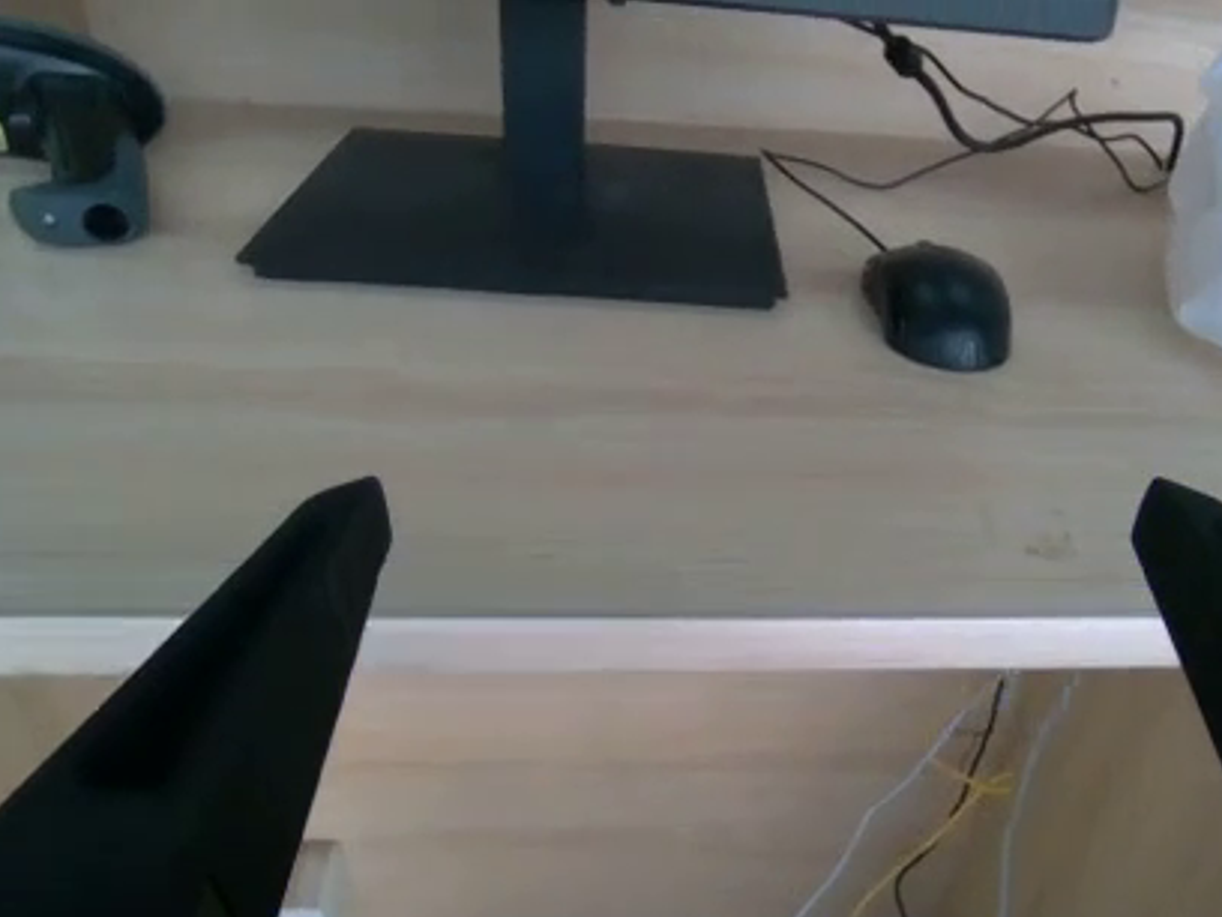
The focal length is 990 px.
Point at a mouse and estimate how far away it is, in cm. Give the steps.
Location: (932, 289)
Endpoints: (873, 307), (1007, 307)
Size in the image = 1007 - 873 = 134 px
Real size ~ 5.4 cm
Distance = focal length * real size / size in the image = 990 * 5.4 / 134 = 39.9 cm
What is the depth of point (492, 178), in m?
0.486
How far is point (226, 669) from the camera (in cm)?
9.4
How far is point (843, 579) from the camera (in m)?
0.274
